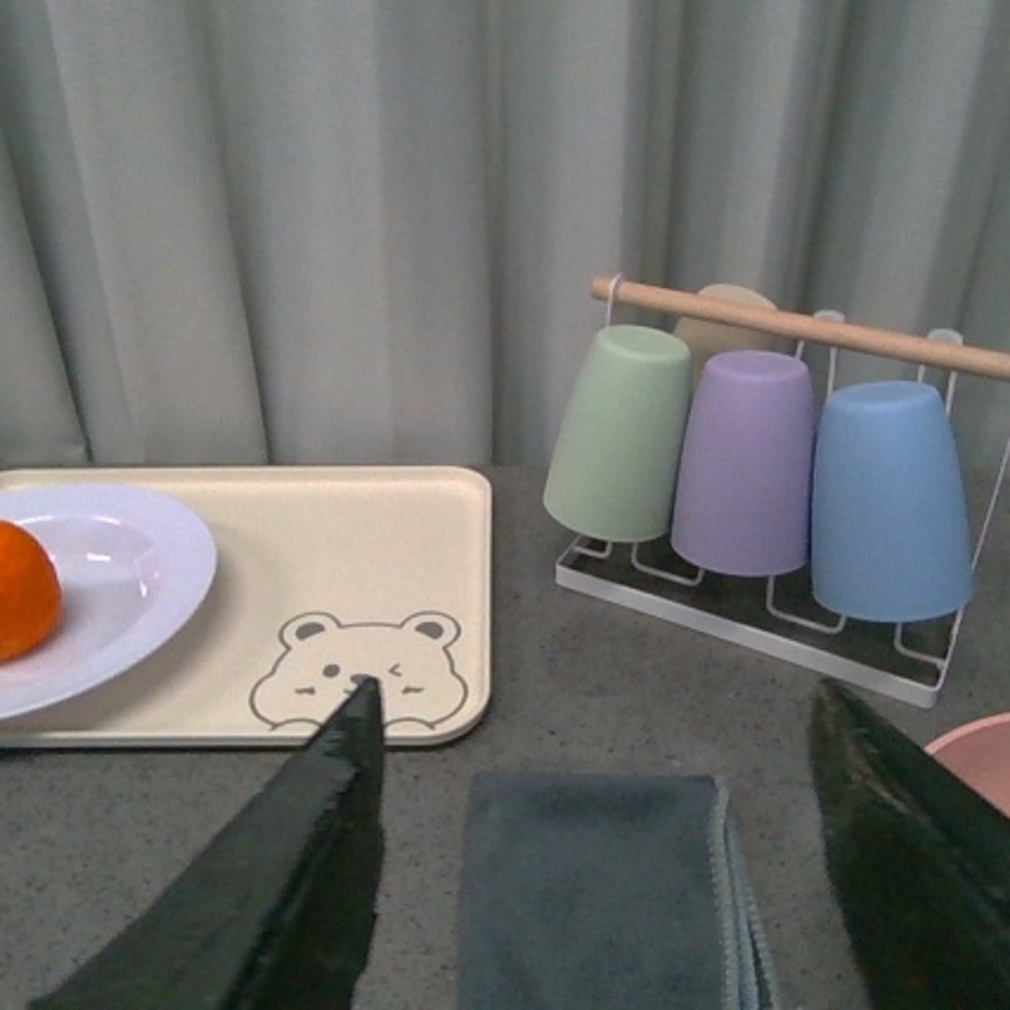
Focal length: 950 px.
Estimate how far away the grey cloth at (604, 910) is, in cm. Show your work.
Actual size: about 12.1 cm
Edge pixels: (460, 910), (753, 910)
Apparent size = 753 - 460 = 293 px
Depth = focal length * actual size / apparent size = 950 * 12.1 / 293 = 39.2 cm
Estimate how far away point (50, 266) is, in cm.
66.9
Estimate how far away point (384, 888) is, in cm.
40.8
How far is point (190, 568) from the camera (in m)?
0.560
